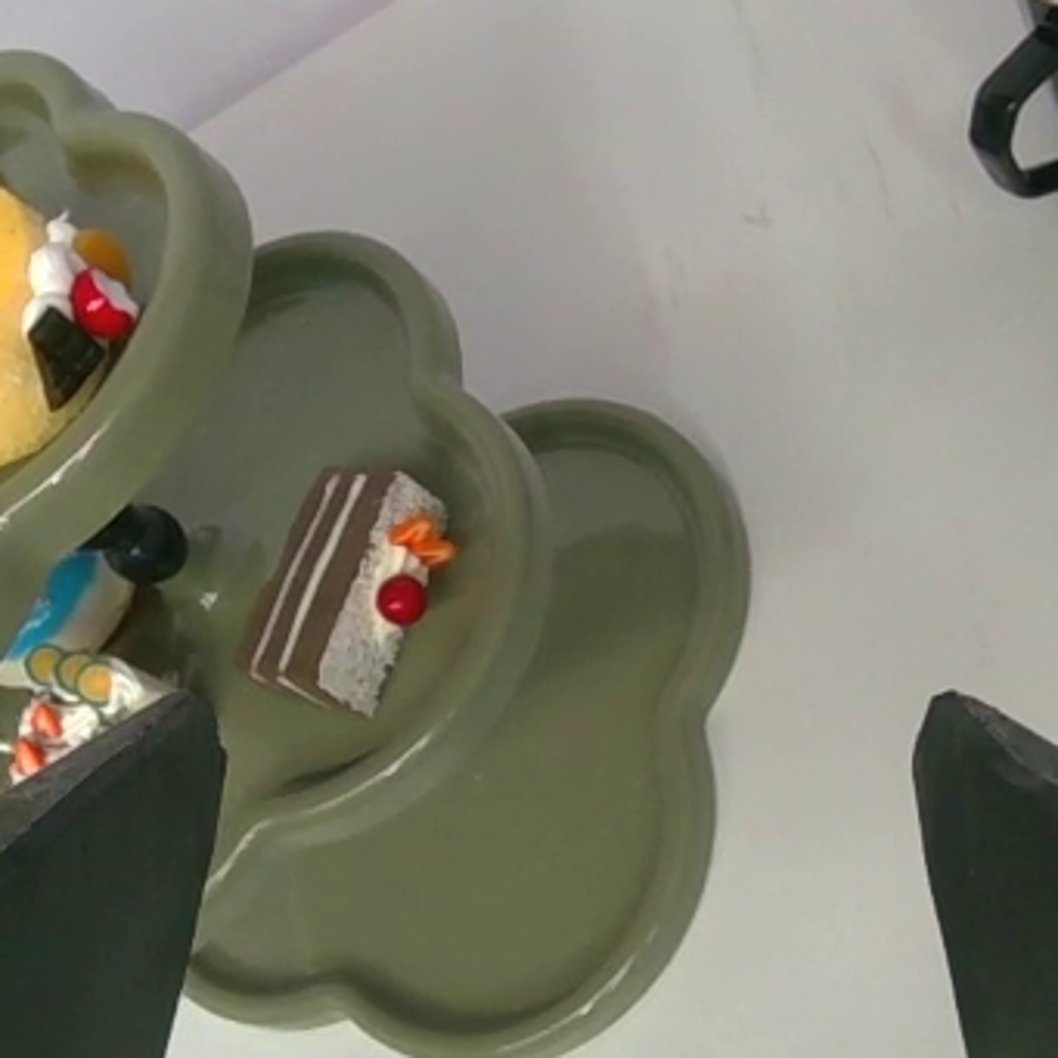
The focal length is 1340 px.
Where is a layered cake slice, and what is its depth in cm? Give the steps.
Location: (364, 550)
Edge pixels: (301, 695), (402, 475)
Size in pixels = sqrt((402 - 301)^2 + (695 - 475)^2) = 242 px
Actual size: about 6.4 cm
Distance = focal length * actual size / size in pixels = 1340 * 6.4 / 242 = 35.4 cm
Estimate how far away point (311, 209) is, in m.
0.67
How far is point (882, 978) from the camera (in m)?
0.40
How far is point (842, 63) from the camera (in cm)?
55.1
